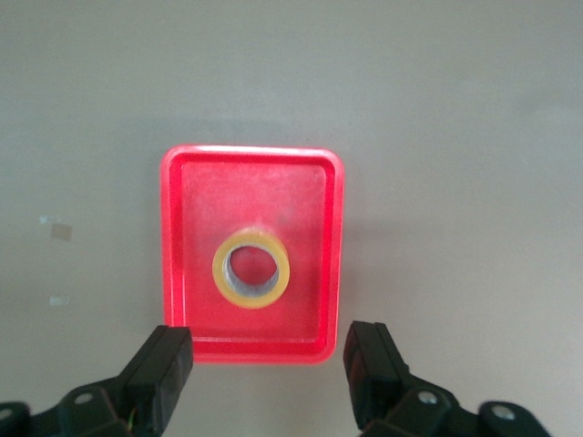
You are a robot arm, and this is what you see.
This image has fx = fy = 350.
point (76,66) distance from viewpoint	20 inches
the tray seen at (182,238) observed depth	21 inches
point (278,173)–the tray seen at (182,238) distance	7 inches
